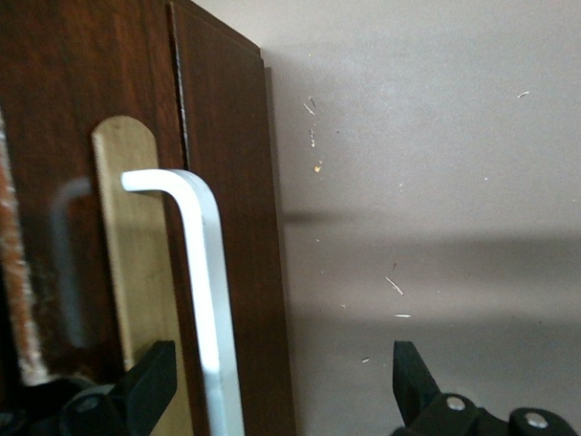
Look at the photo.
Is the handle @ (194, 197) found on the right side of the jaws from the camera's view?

No

